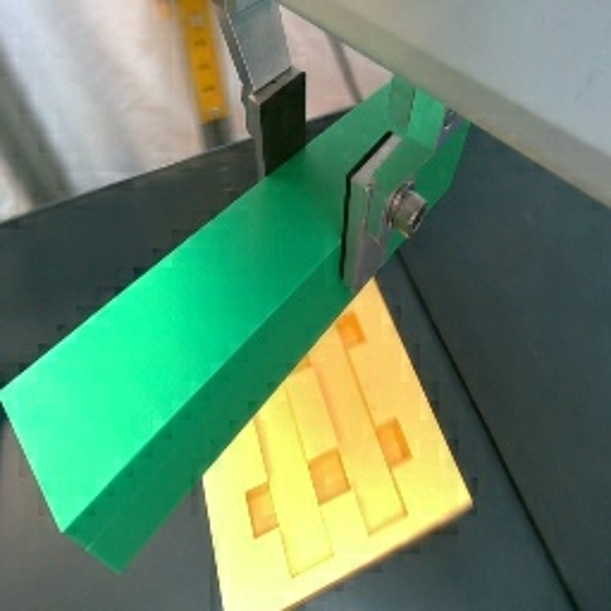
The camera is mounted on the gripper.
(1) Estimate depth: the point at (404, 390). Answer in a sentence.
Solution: That's 15.0 inches.
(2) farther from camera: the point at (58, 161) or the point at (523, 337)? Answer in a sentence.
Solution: It would be the point at (58, 161).
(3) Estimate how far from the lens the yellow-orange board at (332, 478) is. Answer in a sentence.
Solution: Its depth is about 14.5 inches.
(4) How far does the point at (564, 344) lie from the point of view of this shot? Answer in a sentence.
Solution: It's about 14.3 inches away.
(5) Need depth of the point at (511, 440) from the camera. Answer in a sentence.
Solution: The camera is 15.4 inches from the point at (511, 440).
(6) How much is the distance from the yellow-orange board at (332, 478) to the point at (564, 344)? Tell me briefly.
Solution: approx 9.8 inches
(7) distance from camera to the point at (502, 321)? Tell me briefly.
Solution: Maybe 16.2 inches.
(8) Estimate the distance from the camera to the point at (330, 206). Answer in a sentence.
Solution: It's about 5.9 inches away.
